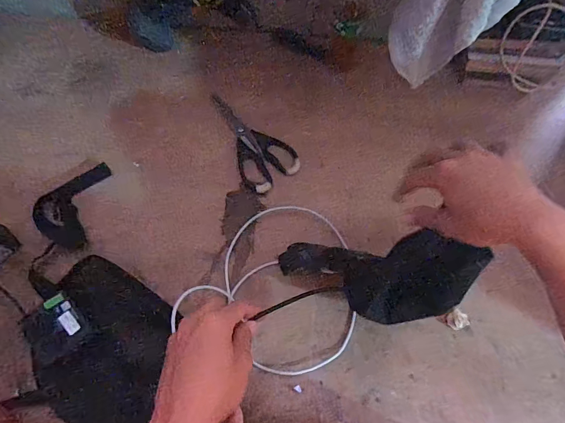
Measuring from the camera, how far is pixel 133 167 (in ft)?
2.09

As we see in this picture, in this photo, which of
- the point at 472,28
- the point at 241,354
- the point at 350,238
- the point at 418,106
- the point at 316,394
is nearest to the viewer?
the point at 241,354

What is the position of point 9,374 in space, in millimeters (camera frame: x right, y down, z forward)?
(-377, 226, 509)

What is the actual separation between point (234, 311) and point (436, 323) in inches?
13.34

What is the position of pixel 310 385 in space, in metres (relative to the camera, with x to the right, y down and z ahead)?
(0.039, 0.241, 0.511)

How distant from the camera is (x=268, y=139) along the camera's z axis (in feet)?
2.13

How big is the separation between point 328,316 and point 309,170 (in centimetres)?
24.1

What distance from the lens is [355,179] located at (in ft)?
2.02

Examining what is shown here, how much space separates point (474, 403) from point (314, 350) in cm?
23.4

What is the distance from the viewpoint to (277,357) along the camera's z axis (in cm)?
51.7

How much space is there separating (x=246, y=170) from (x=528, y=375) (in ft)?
1.70

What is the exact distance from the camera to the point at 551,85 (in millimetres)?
669

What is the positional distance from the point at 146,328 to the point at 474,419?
469mm

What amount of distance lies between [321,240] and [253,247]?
10.8 centimetres

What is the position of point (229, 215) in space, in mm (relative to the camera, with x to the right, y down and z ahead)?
(-88, 6, 609)

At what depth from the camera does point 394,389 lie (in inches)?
20.36

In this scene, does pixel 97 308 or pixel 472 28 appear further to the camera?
pixel 97 308

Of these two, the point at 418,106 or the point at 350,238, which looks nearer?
the point at 350,238

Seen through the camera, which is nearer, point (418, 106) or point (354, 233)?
point (354, 233)

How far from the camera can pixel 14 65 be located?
72.3 centimetres

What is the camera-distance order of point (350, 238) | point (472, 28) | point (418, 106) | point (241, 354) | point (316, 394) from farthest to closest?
point (418, 106)
point (350, 238)
point (316, 394)
point (472, 28)
point (241, 354)

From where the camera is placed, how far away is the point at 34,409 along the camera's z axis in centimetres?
48.6

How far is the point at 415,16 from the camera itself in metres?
0.45
